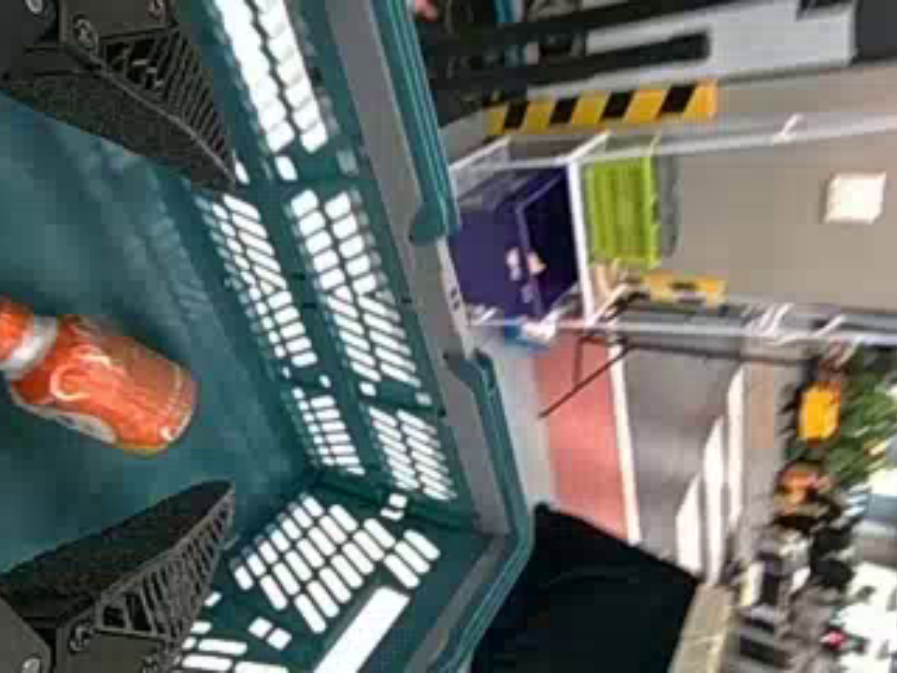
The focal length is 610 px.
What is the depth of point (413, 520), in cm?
51.3
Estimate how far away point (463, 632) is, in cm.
40.3
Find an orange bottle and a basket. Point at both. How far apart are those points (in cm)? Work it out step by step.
Orange bottle: at (93, 382), depth: about 36.4 cm
Basket: at (278, 281), depth: about 44.8 cm
Offset in the image plane: about 10.9 cm
Depth offset = 44.8 - 36.4 = 8.4 cm
Distance = sqrt(offset in the image plane^2 + depth offset^2) = sqrt(10.9^2 + 8.4^2) = 13.8 cm
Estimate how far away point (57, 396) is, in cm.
35.3
